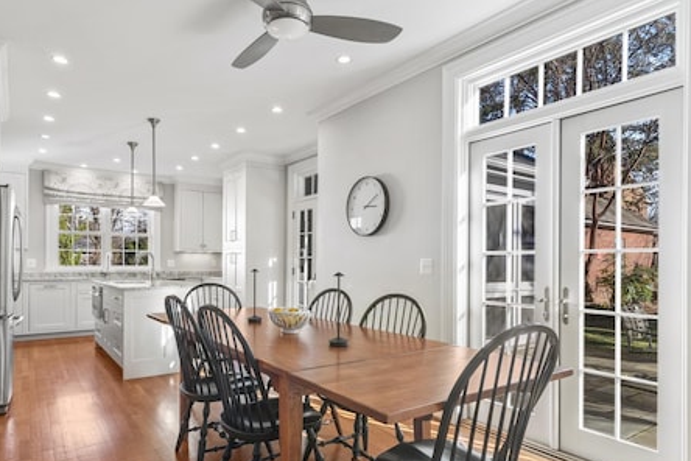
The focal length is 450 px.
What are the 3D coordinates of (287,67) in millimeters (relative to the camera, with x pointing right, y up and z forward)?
(-492, 1308, 3752)

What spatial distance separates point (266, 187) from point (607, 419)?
5129 mm

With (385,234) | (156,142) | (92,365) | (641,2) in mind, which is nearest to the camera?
(641,2)

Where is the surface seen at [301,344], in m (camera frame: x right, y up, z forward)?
(-0.23, -0.58, 2.23)

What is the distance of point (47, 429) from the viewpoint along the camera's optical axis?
2.89 meters

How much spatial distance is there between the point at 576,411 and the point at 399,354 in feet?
4.58

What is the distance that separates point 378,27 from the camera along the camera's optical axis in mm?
2462

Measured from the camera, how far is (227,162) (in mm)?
6891

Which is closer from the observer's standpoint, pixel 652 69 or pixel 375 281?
pixel 652 69

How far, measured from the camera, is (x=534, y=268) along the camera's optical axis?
299cm

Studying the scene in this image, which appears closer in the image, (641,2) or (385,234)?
(641,2)

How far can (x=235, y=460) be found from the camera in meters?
2.54

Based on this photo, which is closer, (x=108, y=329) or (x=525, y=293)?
(x=525, y=293)

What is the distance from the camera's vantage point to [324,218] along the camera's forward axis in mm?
4724

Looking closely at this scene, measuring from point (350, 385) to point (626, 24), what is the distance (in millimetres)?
2527

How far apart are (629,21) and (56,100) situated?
4.57 m

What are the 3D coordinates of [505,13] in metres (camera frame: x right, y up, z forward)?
(0.98, 1.34, 3.06)

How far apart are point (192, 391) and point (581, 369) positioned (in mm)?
2264

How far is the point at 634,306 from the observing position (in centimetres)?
260

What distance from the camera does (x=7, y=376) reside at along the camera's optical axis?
3.19m

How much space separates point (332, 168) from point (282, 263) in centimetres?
245

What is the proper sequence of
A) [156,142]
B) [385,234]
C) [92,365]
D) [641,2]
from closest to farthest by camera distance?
[641,2] → [385,234] → [92,365] → [156,142]

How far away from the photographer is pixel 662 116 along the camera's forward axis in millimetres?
2525
